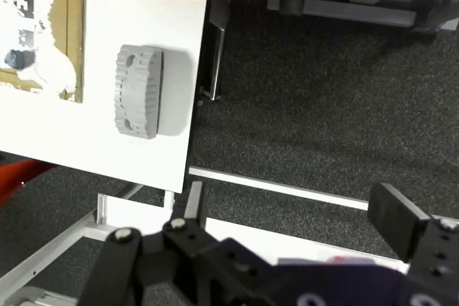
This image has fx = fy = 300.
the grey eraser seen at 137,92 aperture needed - 2.6 inches
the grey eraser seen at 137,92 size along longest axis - 5.2 inches
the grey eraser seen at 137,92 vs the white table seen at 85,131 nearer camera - the grey eraser
